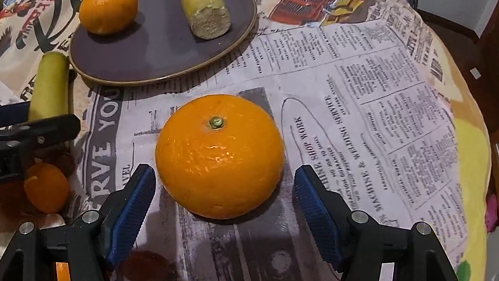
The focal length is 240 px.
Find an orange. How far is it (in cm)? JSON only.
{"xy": [220, 147], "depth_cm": 10.1}
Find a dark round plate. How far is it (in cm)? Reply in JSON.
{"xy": [158, 48], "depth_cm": 20.5}
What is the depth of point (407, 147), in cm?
13.6
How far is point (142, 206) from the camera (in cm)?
9.5
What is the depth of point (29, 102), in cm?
16.1
